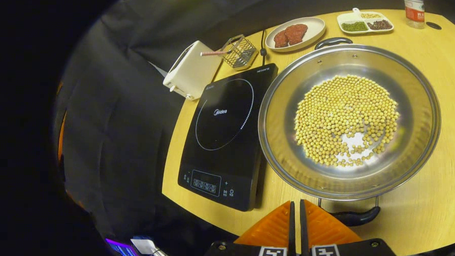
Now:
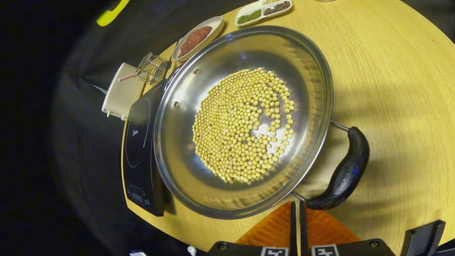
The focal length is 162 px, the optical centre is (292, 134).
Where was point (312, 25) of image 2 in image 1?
[413, 50]
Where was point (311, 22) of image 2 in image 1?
[411, 47]
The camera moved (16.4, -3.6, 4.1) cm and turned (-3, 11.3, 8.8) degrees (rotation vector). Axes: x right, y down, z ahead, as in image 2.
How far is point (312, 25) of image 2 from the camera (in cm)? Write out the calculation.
In image 1: (413, 50)
Lens distortion: too large to triangulate
Depth: about 26.2 cm
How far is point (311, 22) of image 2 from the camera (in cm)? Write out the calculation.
In image 1: (411, 47)
Lens distortion: too large to triangulate
Depth: about 26.5 cm
